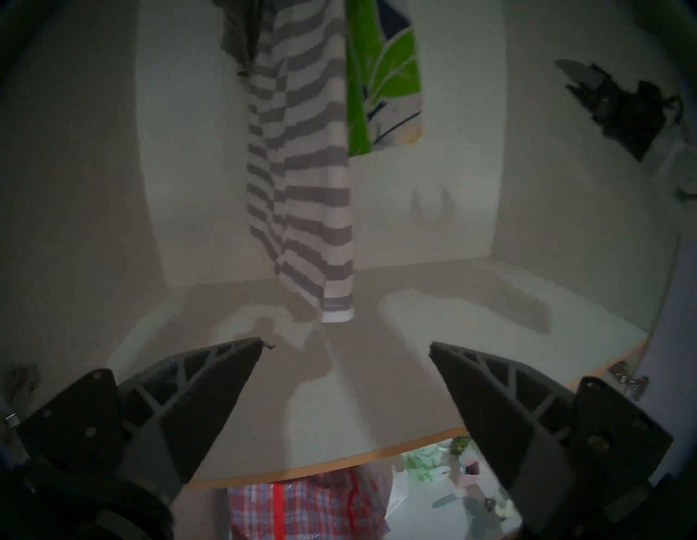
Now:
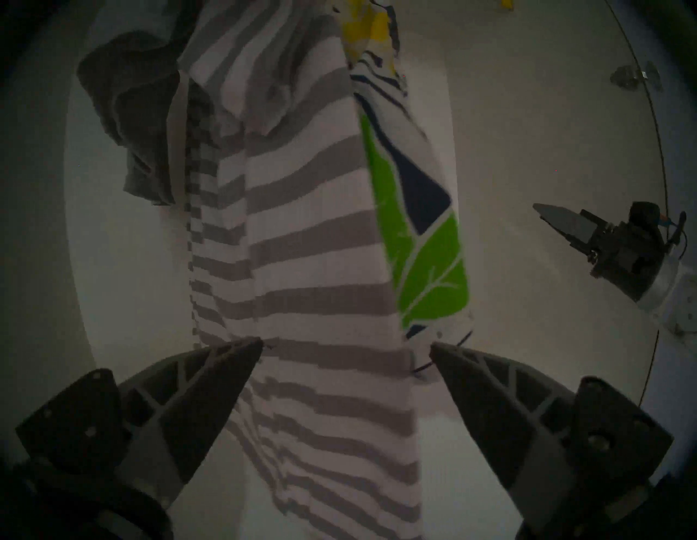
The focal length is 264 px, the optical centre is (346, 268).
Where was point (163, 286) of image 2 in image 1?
[221, 157]
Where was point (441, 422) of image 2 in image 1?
[458, 302]
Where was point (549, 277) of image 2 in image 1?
[582, 189]
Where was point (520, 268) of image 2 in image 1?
[556, 180]
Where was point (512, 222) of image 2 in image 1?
[554, 134]
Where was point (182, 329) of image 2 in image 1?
[234, 198]
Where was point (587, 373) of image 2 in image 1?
[607, 286]
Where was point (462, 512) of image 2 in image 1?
hidden
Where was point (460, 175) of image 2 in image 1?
[510, 87]
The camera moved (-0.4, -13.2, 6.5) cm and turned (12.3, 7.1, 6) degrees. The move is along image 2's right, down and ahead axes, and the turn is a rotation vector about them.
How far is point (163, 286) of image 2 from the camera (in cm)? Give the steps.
Match in image 1: (221, 157)
Lens distortion: too large to triangulate
Depth ≈ 50.0 cm
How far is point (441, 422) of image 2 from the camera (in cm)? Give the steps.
Match in image 1: (458, 302)
Lens distortion: too large to triangulate
Depth ≈ 48.6 cm
